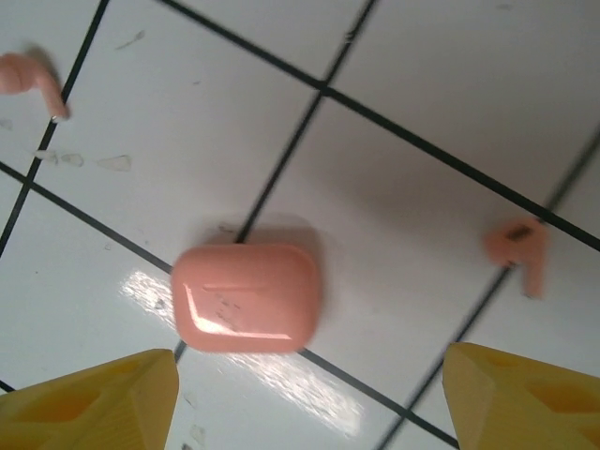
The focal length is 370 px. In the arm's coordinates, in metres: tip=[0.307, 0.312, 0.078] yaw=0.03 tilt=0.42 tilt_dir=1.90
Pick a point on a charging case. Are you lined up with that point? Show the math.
Charging case: at (247, 297)
Spot straight below the gripper: (324, 306)
Gap right in the picture: about -0.029 m
Gap up in the picture: about 0.006 m
Picture right, in the arm's axes = (cos(yaw), sin(yaw)) = (cos(0.03), sin(0.03)) = (1.000, 0.030)
Picture up, in the arm's axes = (-sin(yaw), cos(yaw)) = (-0.030, 1.000)
Move = gap right * picture right + gap up * picture up = -0.029 * (1.000, 0.030) + 0.006 * (-0.030, 1.000) = (-0.029, 0.005) m
New position = tip + move = (0.307, 0.312) + (-0.029, 0.005) = (0.278, 0.317) m
Length of the move = sqrt((-0.029)^2 + 0.005^2) = 0.029 m
Lined up (within 0.02 m)? 0.029 >= 0.02, so no
